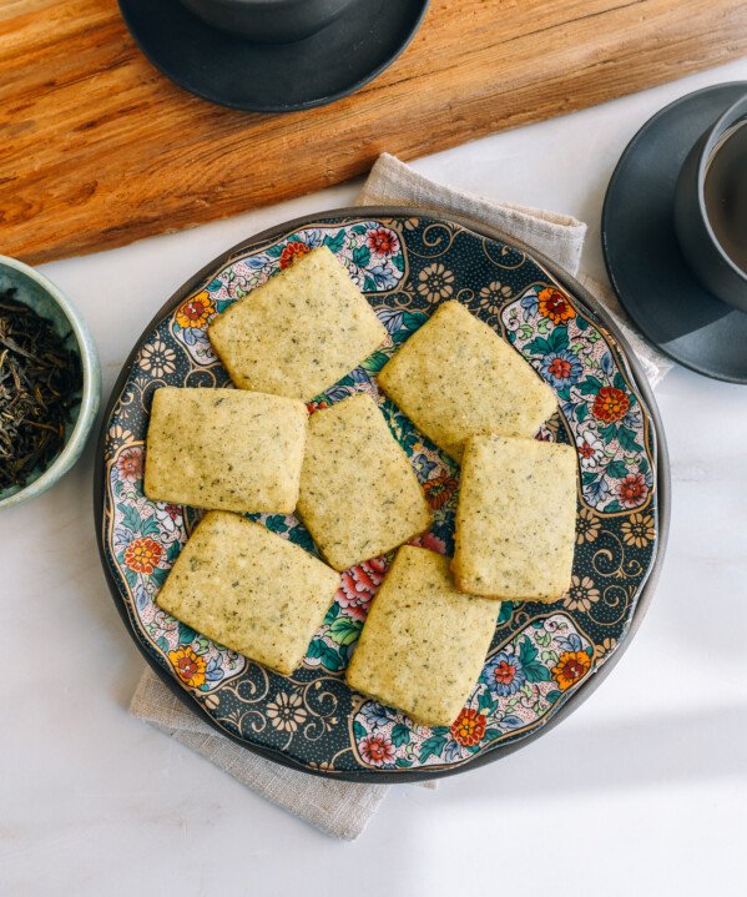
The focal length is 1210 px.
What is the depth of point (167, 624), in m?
0.52
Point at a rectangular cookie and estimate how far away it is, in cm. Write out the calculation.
Location: (250, 590)
Edges: (180, 554), (319, 625)
Apparent size = √((319 - 180)² + (625 - 554)²) = 156 px
Real size ≈ 6.6 cm
Distance from the camera = focal length · real size / apparent size = 1210 · 6.6 / 156 = 51.2 cm
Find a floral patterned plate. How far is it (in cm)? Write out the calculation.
Location: (525, 633)
Edges: (236, 737), (560, 273)
Apparent size = √((560 - 236)² + (737 - 273)²) = 566 px
Real size ≈ 24.3 cm
Distance from the camera = focal length · real size / apparent size = 1210 · 24.3 / 566 = 51.9 cm
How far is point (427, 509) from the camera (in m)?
0.52
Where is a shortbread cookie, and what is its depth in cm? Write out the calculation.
Location: (423, 640)
Edges: (415, 721), (432, 552)
Apparent size = √((432 - 415)² + (721 - 552)²) = 170 px
Real size ≈ 7.2 cm
Distance from the camera = focal length · real size / apparent size = 1210 · 7.2 / 170 = 51.2 cm
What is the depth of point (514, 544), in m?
0.51
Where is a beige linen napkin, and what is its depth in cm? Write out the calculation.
Location: (279, 779)
Edges: (255, 789), (514, 205)
Apparent size = √((514 - 255)² + (789 - 205)²) = 639 px
Real size ≈ 28.9 cm
Distance from the camera = focal length · real size / apparent size = 1210 · 28.9 / 639 = 54.7 cm
